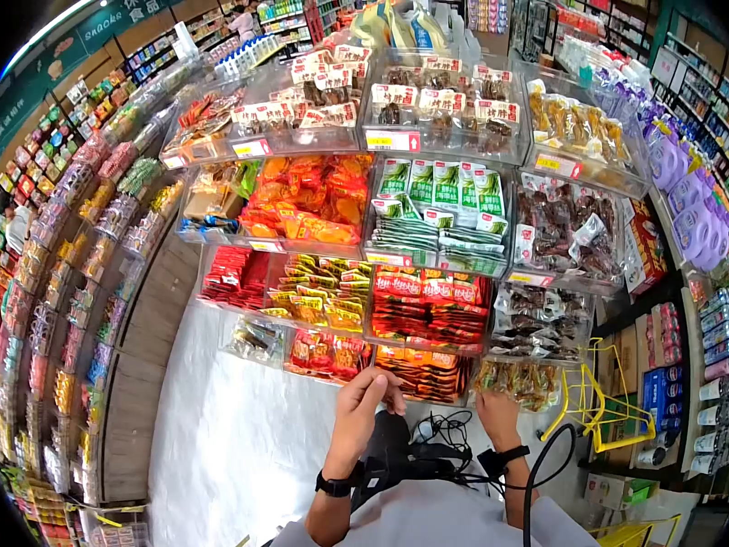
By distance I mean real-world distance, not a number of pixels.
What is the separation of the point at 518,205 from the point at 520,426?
1322 mm

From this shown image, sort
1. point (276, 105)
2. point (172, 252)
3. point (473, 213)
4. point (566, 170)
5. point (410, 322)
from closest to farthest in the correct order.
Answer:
point (566, 170)
point (276, 105)
point (473, 213)
point (410, 322)
point (172, 252)

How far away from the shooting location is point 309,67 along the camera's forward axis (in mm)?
485

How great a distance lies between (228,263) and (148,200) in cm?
139.4

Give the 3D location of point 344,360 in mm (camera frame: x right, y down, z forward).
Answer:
(-62, 271, 845)

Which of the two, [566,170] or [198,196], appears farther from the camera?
[198,196]

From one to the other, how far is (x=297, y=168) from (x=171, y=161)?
1.294ft

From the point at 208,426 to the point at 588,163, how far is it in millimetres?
2246

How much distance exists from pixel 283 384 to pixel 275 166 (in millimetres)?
1303

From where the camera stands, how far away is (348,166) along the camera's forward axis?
59.4 cm

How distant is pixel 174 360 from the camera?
1770 millimetres

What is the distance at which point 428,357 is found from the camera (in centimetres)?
78.1

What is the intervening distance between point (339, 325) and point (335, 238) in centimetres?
26.3

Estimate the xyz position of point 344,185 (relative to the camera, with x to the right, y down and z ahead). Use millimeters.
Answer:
(-46, -200, 615)

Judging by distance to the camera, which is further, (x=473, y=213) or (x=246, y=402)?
(x=246, y=402)

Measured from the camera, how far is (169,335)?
1806 mm

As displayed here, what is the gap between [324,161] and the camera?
2.021 ft

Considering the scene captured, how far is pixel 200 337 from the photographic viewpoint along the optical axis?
1812mm

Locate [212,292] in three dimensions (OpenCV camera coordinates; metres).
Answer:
(-0.509, 0.061, 0.838)

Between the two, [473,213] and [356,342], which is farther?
[356,342]

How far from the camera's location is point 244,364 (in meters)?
1.639

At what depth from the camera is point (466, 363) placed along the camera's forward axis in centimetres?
76.1

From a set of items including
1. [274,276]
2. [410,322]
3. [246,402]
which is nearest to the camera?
[410,322]
